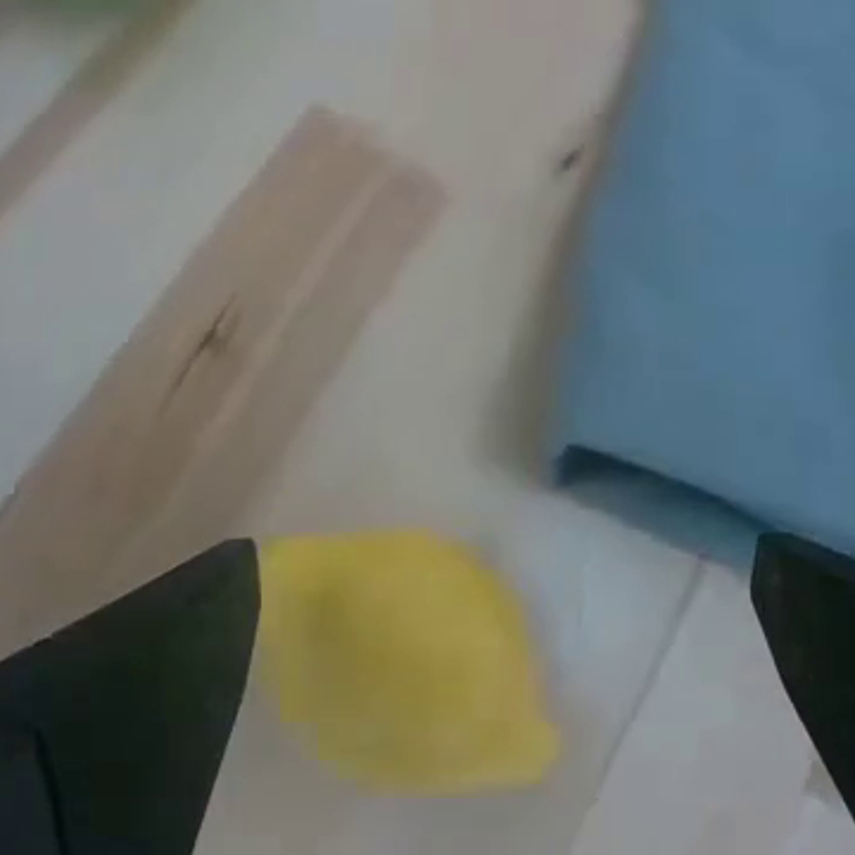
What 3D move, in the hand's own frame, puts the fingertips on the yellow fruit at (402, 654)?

left: 0.7 in / down: 1.4 in / forward: 1.1 in

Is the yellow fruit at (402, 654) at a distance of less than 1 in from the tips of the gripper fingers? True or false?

false

